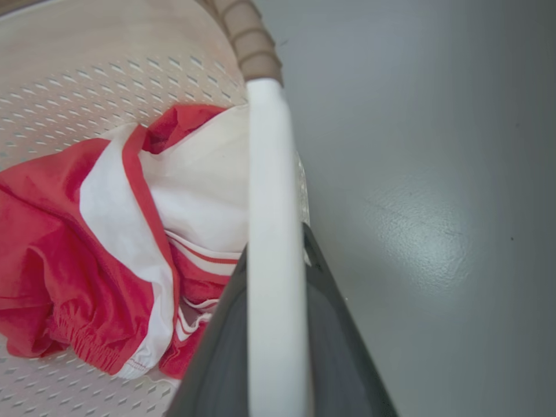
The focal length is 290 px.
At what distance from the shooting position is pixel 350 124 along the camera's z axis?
0.220 meters

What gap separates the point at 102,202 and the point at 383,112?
8.03 inches

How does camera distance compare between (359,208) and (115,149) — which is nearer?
(115,149)

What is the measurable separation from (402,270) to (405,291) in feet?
0.052

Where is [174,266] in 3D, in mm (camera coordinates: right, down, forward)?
(-64, 35, 171)

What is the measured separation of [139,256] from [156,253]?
0.011 m

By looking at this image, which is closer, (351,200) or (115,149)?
(115,149)

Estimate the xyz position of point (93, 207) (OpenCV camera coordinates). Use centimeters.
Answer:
(-10.5, -0.1, 15.7)

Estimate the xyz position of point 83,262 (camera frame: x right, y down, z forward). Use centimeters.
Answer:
(-12.5, 3.5, 17.7)

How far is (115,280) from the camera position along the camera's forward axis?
0.586 ft

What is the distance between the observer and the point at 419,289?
21.1 cm

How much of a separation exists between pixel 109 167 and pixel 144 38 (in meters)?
0.071

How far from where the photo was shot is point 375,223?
0.712ft

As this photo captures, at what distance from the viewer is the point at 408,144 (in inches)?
8.43

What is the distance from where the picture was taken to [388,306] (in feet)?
0.699

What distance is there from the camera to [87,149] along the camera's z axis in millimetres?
177

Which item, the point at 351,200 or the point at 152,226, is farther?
the point at 351,200

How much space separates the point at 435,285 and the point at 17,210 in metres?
0.299

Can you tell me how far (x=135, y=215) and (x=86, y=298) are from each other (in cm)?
6.6

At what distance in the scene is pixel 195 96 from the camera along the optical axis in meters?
0.167

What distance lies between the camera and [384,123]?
0.217 metres
